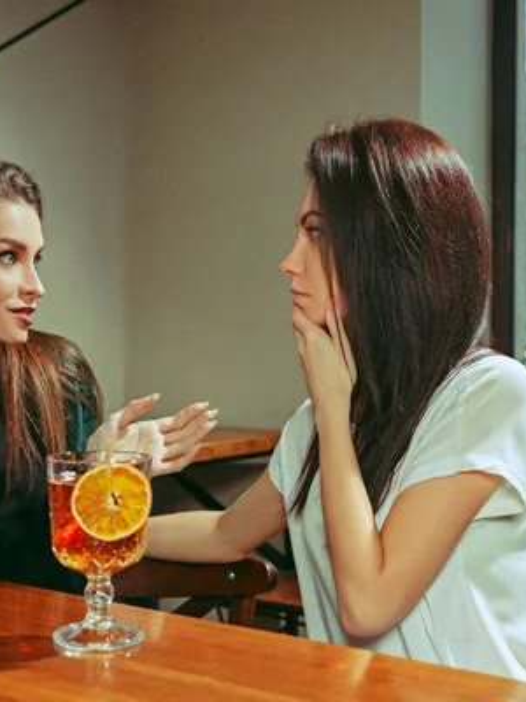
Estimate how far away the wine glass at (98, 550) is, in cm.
87.8
